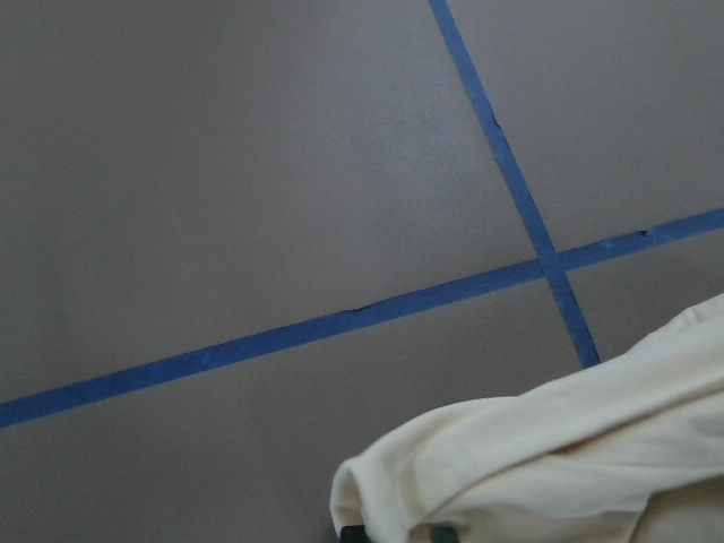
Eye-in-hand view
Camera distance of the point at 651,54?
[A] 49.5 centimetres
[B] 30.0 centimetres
[B] 30.0 centimetres
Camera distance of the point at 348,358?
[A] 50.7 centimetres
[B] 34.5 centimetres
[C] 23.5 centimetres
[C] 23.5 centimetres
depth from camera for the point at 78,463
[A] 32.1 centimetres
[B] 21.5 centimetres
[B] 21.5 centimetres
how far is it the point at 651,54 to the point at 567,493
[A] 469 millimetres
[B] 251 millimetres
[B] 251 millimetres
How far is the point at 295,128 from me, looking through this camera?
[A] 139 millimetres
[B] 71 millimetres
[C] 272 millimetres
[C] 272 millimetres
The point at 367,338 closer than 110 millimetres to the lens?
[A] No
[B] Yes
[A] No
